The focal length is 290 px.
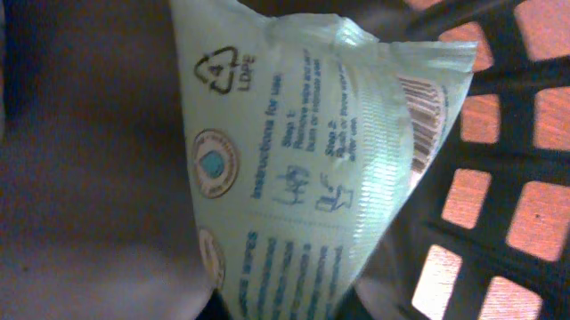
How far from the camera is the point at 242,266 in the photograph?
7.0 centimetres

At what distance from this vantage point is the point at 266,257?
70mm

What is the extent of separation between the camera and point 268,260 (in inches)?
2.74

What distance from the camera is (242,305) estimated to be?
64 mm

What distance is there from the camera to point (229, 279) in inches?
2.77

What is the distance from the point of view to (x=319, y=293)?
6.8 cm
